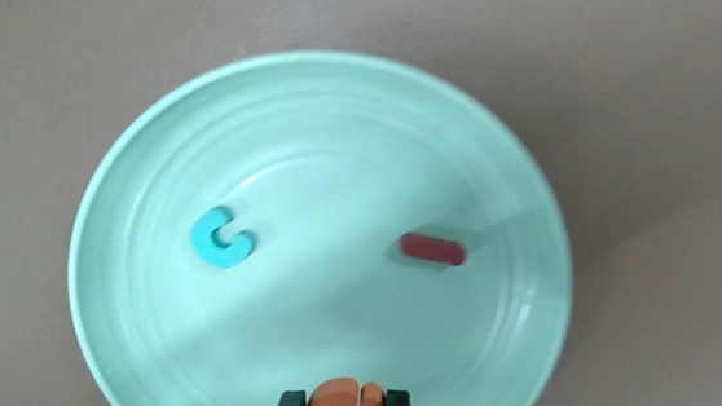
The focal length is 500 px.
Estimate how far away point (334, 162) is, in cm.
20.2
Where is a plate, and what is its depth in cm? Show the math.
Pixel: (333, 154)
Endpoints: (69, 269), (568, 250)
Size in the image = √((568 - 69)² + (269 - 250)²) = 499 px
Real size ≈ 19.1 cm
Distance = focal length · real size / size in the image = 500 · 19.1 / 499 = 19.1 cm
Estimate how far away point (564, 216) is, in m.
0.22
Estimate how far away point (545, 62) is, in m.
0.20
